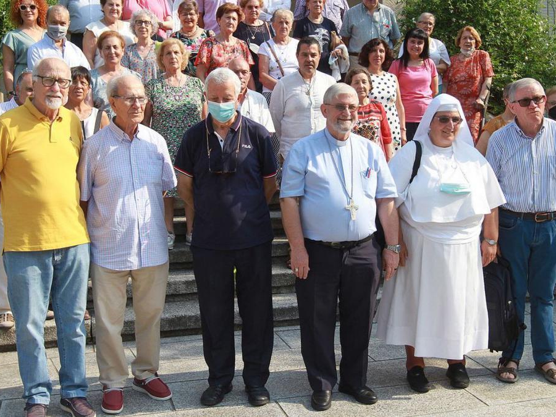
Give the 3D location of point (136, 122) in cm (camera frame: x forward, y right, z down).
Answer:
(458, -89, -54)

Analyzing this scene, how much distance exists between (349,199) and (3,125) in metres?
2.11

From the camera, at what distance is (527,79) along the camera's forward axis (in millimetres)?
5075

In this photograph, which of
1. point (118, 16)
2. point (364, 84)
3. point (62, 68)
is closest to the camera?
point (62, 68)

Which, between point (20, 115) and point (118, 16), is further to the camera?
point (118, 16)

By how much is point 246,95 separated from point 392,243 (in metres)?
2.43

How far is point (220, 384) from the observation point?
15.6 feet

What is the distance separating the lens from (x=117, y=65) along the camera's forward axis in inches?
268

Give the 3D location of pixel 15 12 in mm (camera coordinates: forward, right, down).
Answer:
(7397, -2649, -1984)

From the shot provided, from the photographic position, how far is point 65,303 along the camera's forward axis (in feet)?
14.6

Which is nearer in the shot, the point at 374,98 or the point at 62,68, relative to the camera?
the point at 62,68

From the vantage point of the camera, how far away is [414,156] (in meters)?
4.83

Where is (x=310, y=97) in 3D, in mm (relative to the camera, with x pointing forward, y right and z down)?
(6771, 299, -1020)

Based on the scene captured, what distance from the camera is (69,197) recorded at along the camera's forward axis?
436cm

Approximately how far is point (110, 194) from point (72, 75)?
1.48m

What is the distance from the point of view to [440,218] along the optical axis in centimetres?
475

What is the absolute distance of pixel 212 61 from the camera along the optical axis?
733 centimetres

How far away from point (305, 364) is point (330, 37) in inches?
182

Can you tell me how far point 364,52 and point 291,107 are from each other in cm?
134

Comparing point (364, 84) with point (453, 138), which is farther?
point (364, 84)

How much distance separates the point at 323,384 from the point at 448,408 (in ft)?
2.62

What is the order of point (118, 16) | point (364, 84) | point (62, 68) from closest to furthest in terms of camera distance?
point (62, 68) → point (364, 84) → point (118, 16)

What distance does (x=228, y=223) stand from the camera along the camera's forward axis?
4.57 m
